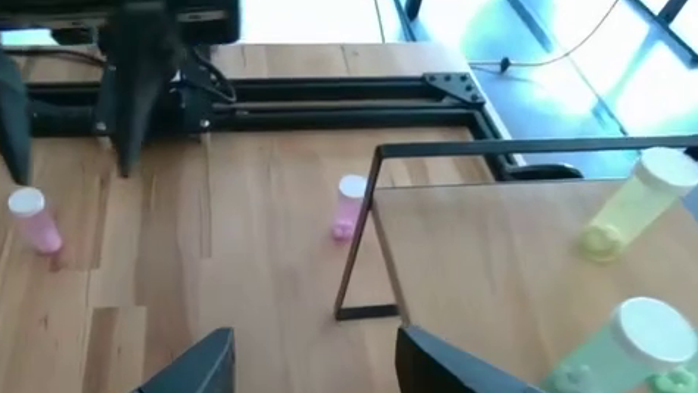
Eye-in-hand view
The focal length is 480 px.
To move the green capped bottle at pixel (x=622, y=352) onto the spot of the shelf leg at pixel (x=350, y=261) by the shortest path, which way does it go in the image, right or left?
left
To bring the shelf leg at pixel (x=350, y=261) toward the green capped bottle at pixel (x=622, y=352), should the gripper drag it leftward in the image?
no
